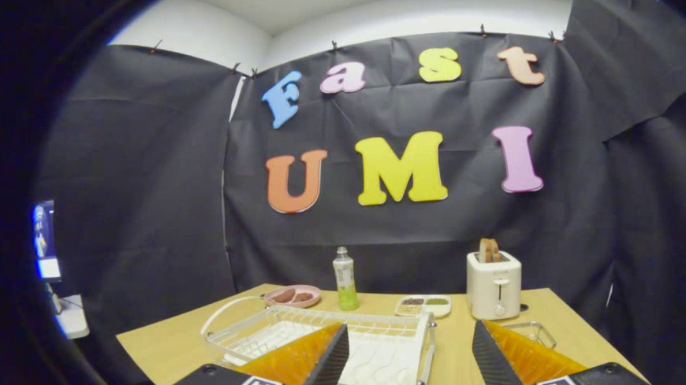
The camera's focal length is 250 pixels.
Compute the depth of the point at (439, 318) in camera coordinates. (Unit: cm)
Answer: 53.9 centimetres
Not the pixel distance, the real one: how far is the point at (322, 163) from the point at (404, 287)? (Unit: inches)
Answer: 26.1 inches
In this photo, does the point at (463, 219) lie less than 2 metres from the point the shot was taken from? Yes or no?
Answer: yes
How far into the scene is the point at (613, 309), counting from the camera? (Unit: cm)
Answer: 43.2 centimetres
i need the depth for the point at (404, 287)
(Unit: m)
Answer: 0.869 metres
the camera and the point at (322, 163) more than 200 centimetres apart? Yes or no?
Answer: no
